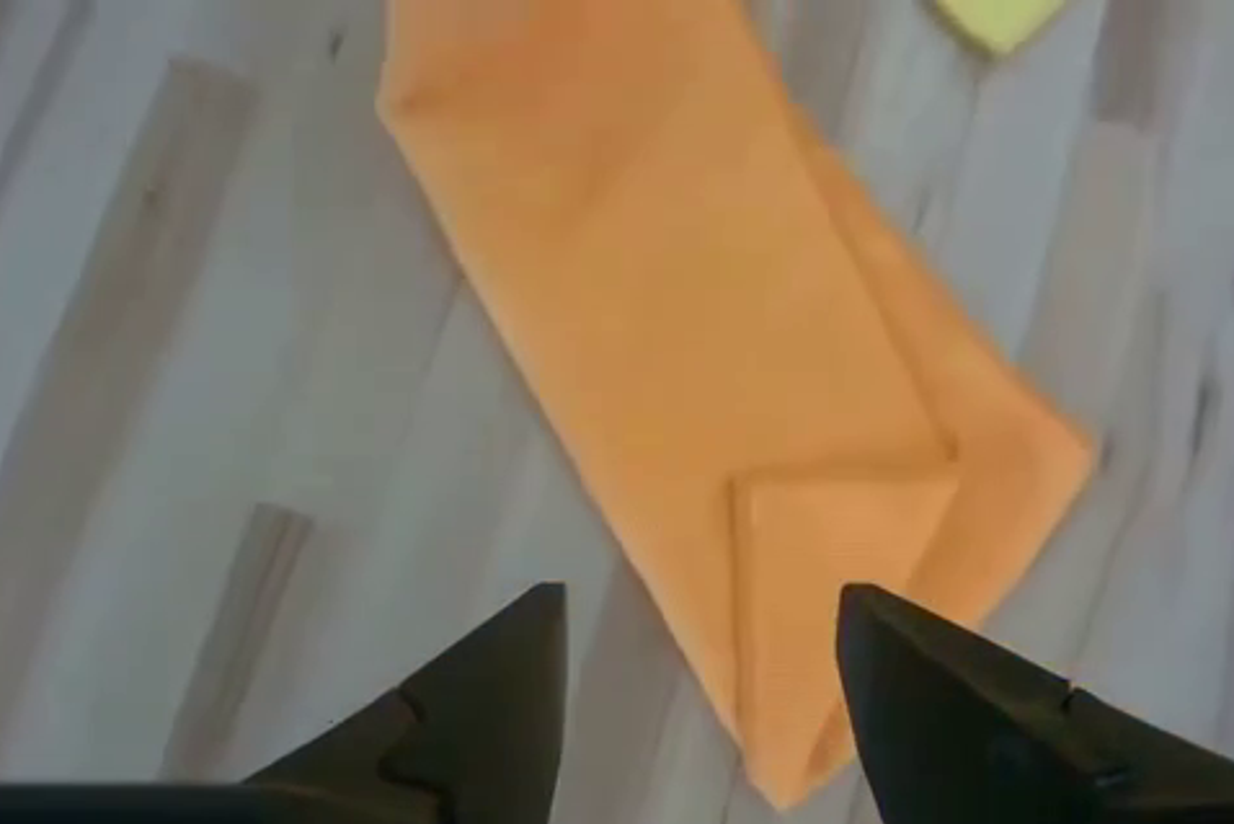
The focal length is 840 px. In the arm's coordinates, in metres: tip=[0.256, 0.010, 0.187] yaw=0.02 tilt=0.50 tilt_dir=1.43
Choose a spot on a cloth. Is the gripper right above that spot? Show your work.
Cloth: at (809, 437)
Where the gripper would land: (605, 592)
Offset right in the picture ≈ 0.078 m
Offset up in the picture ≈ 0.058 m
Picture right, in the arm's axes = (cos(yaw), sin(yaw)) = (cos(0.02), sin(0.02)) = (1.000, 0.020)
Picture up, in the arm's axes = (-sin(yaw), cos(yaw)) = (-0.020, 1.000)
Move = offset right × picture right + offset up × picture up = 0.078 × (1.000, 0.020) + 0.058 × (-0.020, 1.000) = (0.077, 0.060) m
New position = tip + move = (0.256, 0.010) + (0.077, 0.060) = (0.333, 0.070) m
Distance to move = √(0.077² + 0.060²) = 0.098 m
Lined up (within 0.02 m)? 0.098 ≥ 0.02, so no
